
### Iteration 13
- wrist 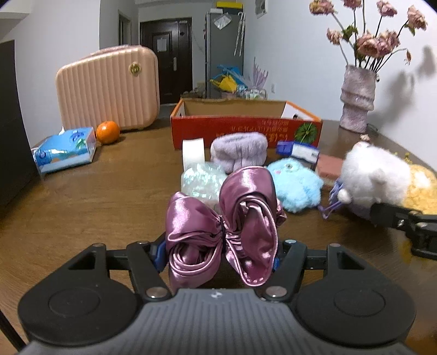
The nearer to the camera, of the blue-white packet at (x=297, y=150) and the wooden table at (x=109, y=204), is the wooden table.
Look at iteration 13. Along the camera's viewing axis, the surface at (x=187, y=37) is 369.2 centimeters out.
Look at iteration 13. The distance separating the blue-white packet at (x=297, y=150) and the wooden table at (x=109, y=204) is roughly 29.6 centimeters.

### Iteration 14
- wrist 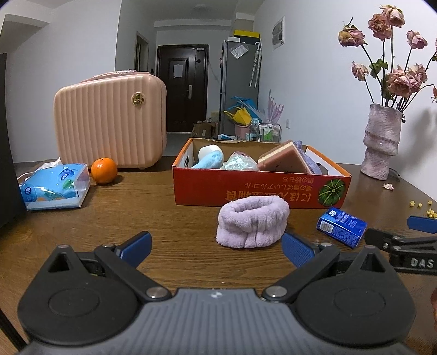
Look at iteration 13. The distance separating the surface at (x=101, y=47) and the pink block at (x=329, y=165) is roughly 292.6 centimeters.
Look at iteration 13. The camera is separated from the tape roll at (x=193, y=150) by 28.0 centimeters.
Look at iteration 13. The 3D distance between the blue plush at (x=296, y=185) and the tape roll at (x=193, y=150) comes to 14.6 centimeters.
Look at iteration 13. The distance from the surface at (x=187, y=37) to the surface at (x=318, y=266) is 493.4 centimeters.
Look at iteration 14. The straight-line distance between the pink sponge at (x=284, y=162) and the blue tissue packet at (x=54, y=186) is 40.3 centimeters.
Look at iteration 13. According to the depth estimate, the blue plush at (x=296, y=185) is 24.6 centimeters from the camera.
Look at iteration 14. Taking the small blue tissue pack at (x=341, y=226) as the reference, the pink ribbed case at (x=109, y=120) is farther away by 16.0 centimeters.
